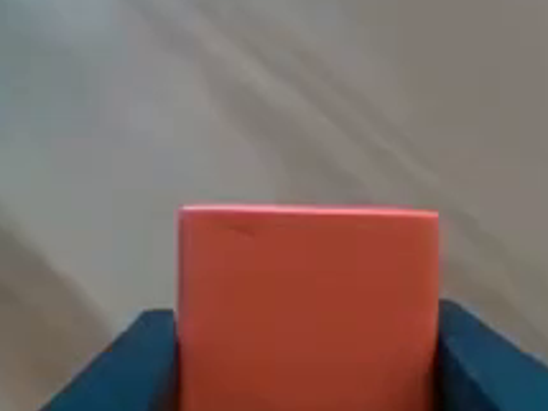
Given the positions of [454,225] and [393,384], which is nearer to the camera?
[393,384]

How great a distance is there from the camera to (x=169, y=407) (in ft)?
0.296

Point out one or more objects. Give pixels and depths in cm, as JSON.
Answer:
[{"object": "small red cube", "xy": [309, 340], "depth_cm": 9.5}]

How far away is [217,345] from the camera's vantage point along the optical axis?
0.096 m

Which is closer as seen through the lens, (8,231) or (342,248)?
(342,248)

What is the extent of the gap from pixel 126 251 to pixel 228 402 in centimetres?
12.9

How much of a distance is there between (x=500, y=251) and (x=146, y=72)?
0.102 m

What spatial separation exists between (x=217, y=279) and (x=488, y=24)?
0.126m

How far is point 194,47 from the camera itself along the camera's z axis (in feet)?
0.718

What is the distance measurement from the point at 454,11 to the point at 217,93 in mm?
62

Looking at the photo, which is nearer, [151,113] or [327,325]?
[327,325]

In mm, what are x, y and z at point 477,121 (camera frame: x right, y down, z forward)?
(47, -19, 195)

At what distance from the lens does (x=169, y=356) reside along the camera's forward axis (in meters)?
0.091

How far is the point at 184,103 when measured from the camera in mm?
218

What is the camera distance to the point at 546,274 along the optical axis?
0.616 feet

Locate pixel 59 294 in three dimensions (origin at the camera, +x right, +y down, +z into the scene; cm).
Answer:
(-5.9, 2.5, 22.5)

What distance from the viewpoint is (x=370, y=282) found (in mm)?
95

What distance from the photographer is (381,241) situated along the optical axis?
9.5 centimetres
